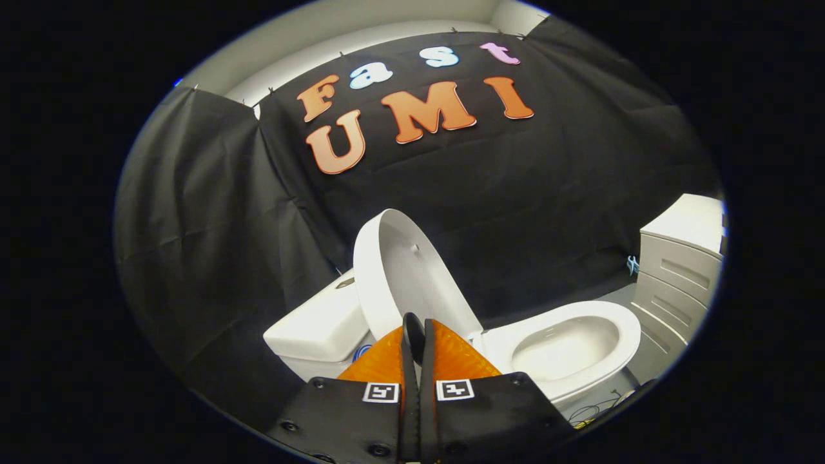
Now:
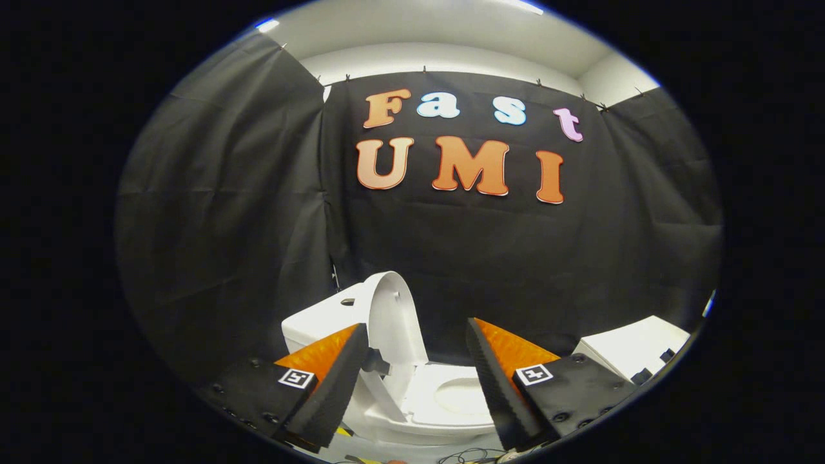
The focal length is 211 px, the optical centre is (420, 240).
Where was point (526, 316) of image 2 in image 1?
[561, 243]
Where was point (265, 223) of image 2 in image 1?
[249, 249]
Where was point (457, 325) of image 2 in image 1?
[495, 279]
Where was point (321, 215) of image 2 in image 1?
[300, 222]
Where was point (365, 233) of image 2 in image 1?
[353, 220]
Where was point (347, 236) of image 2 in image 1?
[338, 231]
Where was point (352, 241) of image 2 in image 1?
[344, 234]
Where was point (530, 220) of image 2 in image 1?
[513, 141]
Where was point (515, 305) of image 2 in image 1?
[545, 236]
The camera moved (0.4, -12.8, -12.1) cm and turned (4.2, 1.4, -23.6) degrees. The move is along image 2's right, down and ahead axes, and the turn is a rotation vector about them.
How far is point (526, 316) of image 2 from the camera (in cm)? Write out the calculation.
In image 1: (561, 243)
Lens distortion: too large to triangulate
Depth by eye: about 100.3 cm
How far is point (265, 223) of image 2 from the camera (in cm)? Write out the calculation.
In image 1: (249, 249)
Lens distortion: too large to triangulate
Depth by eye: about 84.9 cm
